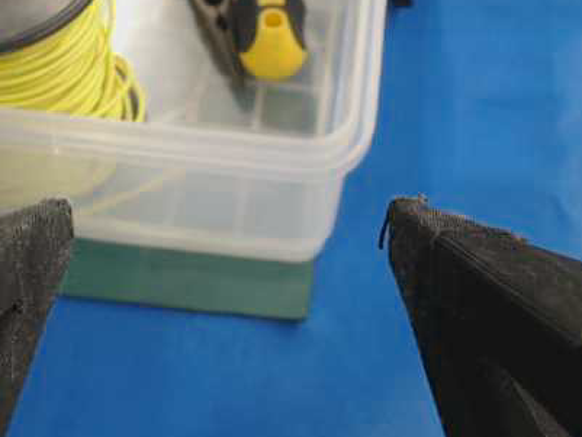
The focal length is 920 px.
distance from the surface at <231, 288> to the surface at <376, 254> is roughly 5.4 cm
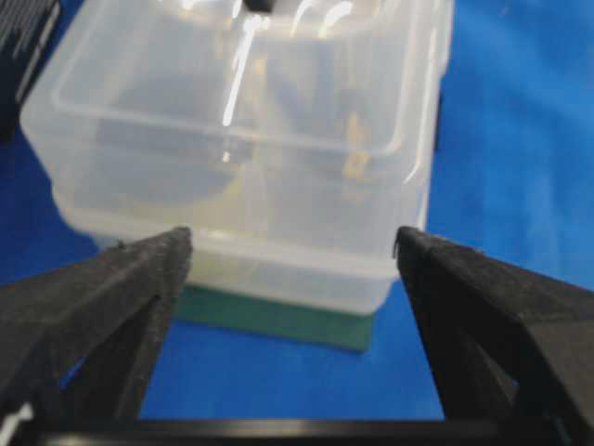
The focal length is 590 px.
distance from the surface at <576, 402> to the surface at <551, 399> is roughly 0.4 cm
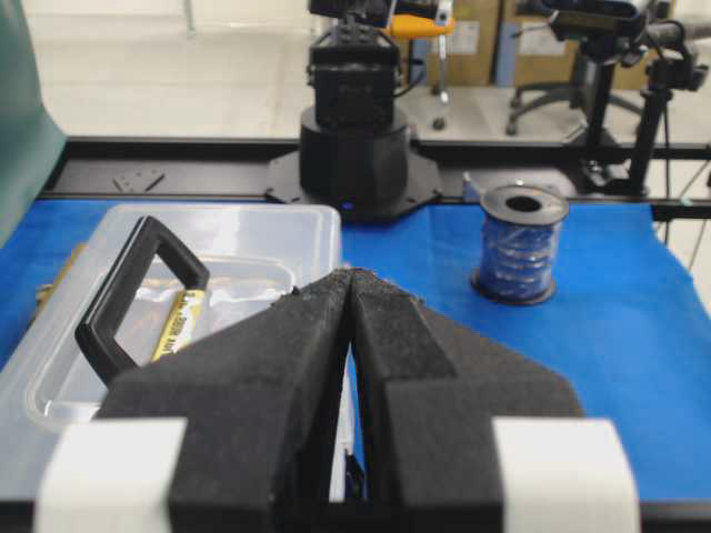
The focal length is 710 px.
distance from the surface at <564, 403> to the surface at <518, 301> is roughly 8.4 cm
